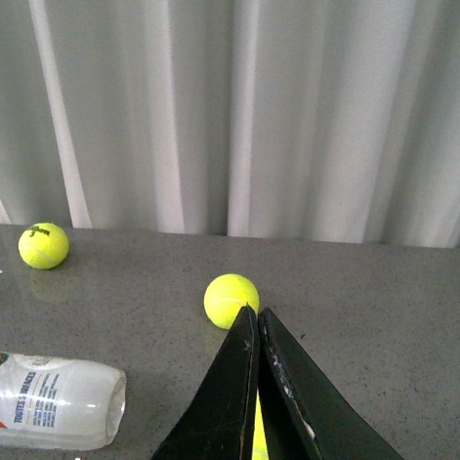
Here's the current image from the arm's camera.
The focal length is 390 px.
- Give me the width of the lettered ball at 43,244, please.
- 7.0 centimeters
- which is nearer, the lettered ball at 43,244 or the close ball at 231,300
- the close ball
